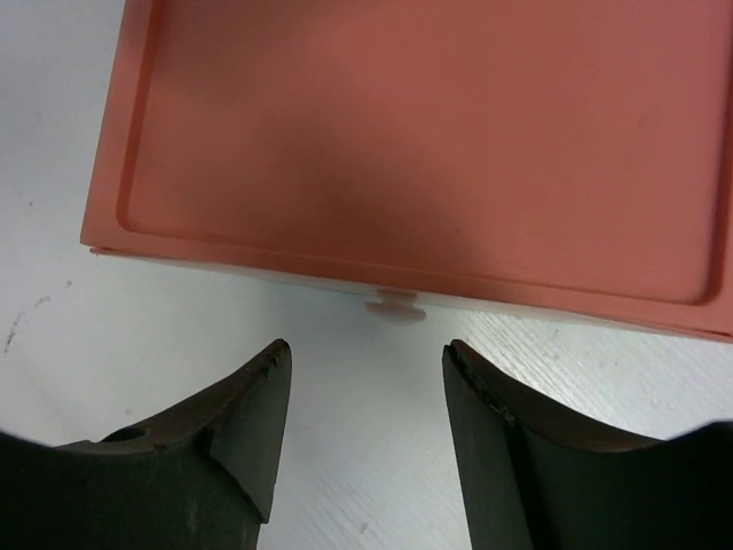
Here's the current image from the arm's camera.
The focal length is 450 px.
camera-to-orange-red square plastic drawer box at 435,138 distance (centimetres)	13
the point at 504,242 observed depth (centimetres)	12
the point at 577,250 range from camera (centimetres)	12
point-to-point distance the orange-red square plastic drawer box at 435,138–the point at 577,250 (centimetres)	5
distance from camera to the point at 373,69 (centimetres)	13
depth of the point at 50,135 (centimetres)	30
